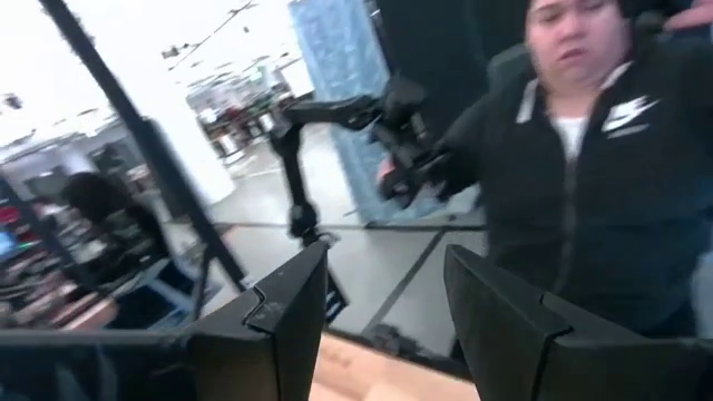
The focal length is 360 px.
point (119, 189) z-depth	201 cm
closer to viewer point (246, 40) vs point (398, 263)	point (398, 263)
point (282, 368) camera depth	6 cm
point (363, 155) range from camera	295 cm
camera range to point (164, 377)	4 cm
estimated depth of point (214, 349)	4 cm
